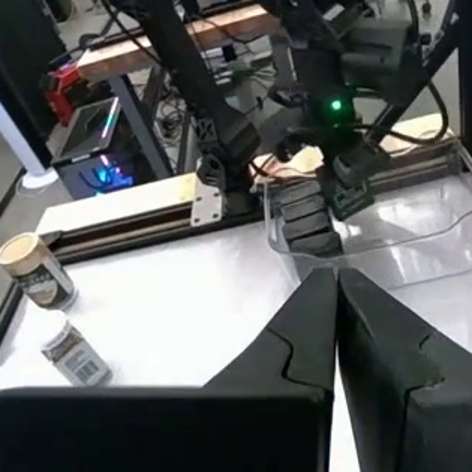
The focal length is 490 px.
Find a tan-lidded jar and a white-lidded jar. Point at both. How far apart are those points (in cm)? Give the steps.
Tan-lidded jar: at (26, 256), depth ≈ 64.8 cm
White-lidded jar: at (69, 352), depth ≈ 54.4 cm
Gap across the image ≈ 14.4 cm
Depth gap = 64.8 − 54.4 = 10.4 cm
Distance = √(gap across the image² + depth gap²) = √(14.4² + 10.4²) = 17.8 cm
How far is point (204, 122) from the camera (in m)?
0.654
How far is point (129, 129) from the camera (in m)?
2.032
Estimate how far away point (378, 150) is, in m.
0.521
